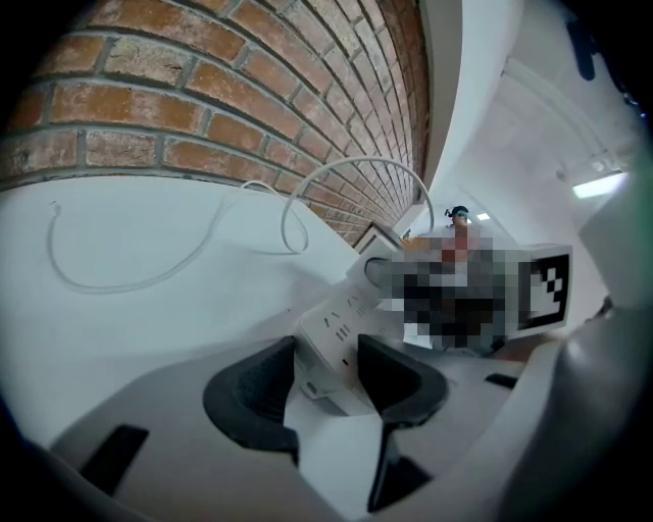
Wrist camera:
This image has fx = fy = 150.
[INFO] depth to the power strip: 11cm.
